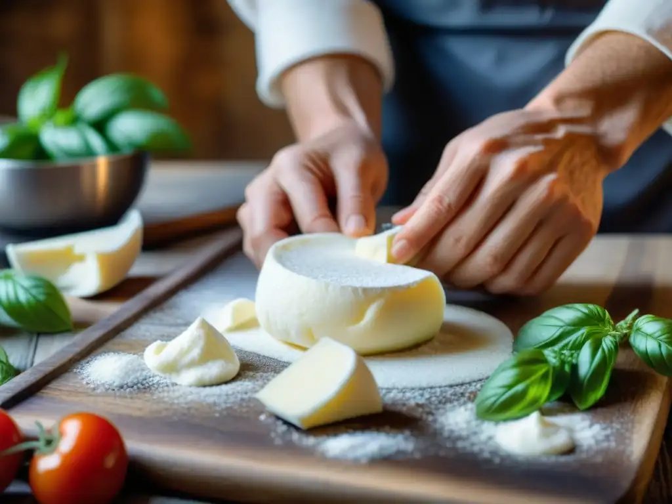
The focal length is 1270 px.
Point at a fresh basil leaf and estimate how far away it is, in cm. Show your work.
Location: (564, 327)
Edges: (513, 341), (610, 316)
Apparent span = √((610 − 513)² + (341 − 316)²) = 100 px
Real span ≈ 5.4 cm
Distance from the camera = focal length × real span ÷ apparent span = 1270 × 5.4 ÷ 100 = 68.6 cm
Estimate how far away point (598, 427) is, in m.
0.637
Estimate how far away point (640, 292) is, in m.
0.852
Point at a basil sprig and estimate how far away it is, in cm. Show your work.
Location: (90, 119)
Edges: (0, 128), (174, 120)
Apparent span = √((174 − 0)² + (128 − 120)²) = 174 px
Real span ≈ 13.1 cm
Distance from the camera = focal length × real span ÷ apparent span = 1270 × 13.1 ÷ 174 = 95.6 cm
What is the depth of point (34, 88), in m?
0.962
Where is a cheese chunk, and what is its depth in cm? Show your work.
Location: (345, 296)
Edges: (258, 280), (442, 315)
Apparent span = √((442 − 258)² + (315 − 280)²) = 187 px
Real span ≈ 10.6 cm
Distance from the camera = focal length × real span ÷ apparent span = 1270 × 10.6 ÷ 187 = 72.0 cm
